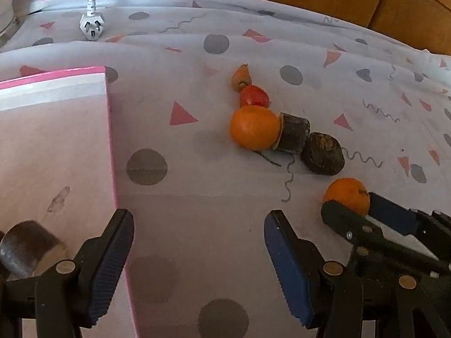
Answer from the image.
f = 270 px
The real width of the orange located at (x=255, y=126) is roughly 0.040 m.
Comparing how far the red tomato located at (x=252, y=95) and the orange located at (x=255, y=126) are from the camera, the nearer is the orange.
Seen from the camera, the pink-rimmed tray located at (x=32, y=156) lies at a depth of 0.187 m.
